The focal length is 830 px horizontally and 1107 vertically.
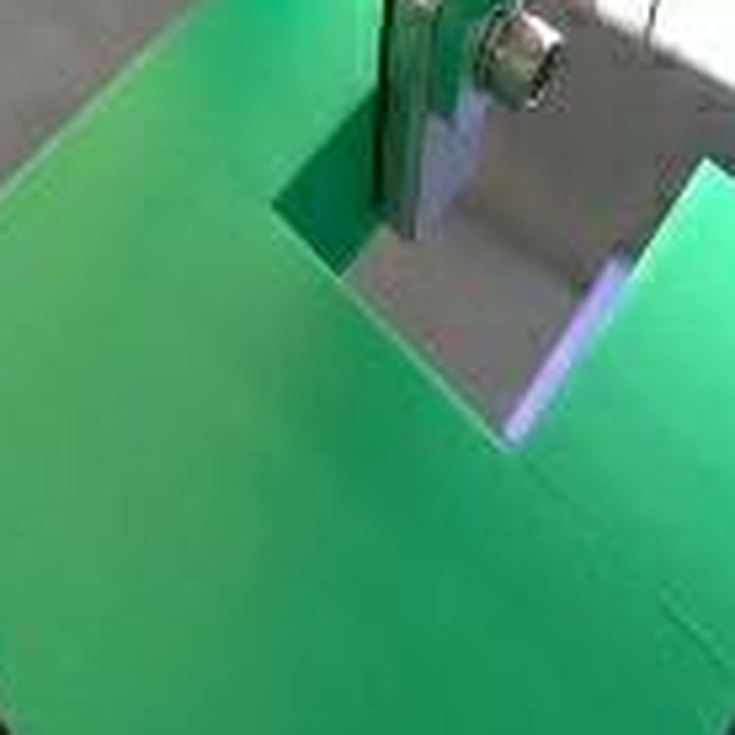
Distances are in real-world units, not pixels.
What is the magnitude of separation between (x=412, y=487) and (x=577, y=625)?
2.1cm

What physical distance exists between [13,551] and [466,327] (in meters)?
0.463

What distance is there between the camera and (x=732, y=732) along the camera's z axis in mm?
345

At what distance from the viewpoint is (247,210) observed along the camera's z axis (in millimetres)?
111

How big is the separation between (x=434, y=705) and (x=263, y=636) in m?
0.019

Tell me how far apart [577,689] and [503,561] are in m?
0.012

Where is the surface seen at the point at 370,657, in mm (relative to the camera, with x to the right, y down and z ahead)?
(0, 23, 92)

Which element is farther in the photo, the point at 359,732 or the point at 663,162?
the point at 663,162

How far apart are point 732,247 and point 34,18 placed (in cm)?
43.1

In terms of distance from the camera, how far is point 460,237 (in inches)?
25.36

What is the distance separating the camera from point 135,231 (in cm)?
11.0

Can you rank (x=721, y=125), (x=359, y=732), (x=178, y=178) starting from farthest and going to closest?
(x=721, y=125) → (x=178, y=178) → (x=359, y=732)

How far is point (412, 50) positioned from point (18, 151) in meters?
0.364

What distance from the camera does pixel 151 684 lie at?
0.296 feet

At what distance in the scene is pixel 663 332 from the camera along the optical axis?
10.7 centimetres

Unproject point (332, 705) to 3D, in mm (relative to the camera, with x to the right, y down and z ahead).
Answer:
(-4, 27, 90)

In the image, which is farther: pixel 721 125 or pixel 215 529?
pixel 721 125

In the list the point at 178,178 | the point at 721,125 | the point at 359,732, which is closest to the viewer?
the point at 359,732

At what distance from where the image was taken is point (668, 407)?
0.103 m

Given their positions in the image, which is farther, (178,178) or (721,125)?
(721,125)

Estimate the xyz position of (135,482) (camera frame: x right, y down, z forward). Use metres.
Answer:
(-0.028, 0.010, 0.098)

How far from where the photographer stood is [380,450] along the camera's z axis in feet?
0.329

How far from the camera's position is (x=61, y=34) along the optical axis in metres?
0.460
